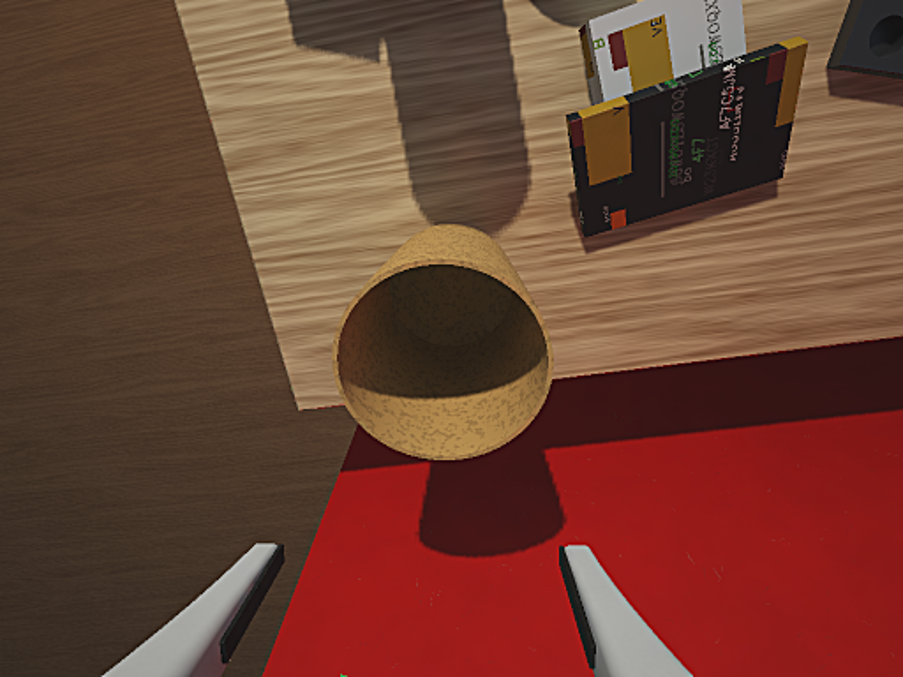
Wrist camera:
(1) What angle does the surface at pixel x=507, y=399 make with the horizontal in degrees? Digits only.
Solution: 87
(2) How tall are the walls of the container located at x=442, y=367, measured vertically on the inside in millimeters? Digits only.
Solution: 136
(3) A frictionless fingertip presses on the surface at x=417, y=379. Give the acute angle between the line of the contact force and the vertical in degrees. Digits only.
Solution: 87
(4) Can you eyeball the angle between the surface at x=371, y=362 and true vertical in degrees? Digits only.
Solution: 3
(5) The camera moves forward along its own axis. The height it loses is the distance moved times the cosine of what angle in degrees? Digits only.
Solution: 22
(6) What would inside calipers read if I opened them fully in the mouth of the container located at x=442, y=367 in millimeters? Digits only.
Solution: 105
